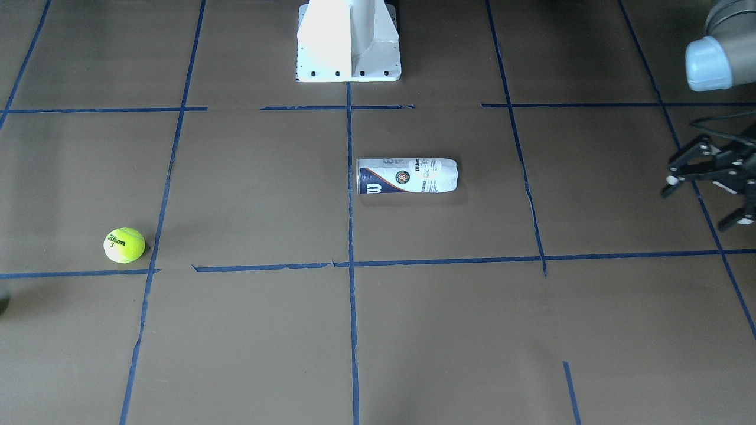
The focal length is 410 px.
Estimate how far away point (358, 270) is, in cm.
82.4
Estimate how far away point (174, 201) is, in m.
0.88
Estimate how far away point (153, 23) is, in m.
1.07
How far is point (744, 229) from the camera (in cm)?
91.1
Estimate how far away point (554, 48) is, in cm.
111.4
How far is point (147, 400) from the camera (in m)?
0.72
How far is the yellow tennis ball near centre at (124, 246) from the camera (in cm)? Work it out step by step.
Real size ~ 6.9 cm
Opposite edges: (124, 228), (124, 263)
Apparent size = 263 - 228 = 35 px
Depth = focal length * real size / apparent size = 410 * 6.9 / 35 = 80.8 cm
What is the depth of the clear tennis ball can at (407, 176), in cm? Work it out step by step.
Real size ~ 21.5 cm
Opposite edges: (356, 176), (458, 176)
Apparent size = 458 - 356 = 102 px
Depth = focal length * real size / apparent size = 410 * 21.5 / 102 = 86.4 cm
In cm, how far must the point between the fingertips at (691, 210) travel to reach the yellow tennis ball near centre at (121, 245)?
97.5
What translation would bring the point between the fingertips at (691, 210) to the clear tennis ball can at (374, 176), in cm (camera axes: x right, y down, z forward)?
-48.9, -7.4, 21.6
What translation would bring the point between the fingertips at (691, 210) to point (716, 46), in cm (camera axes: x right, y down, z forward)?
-1.8, -22.2, -6.9
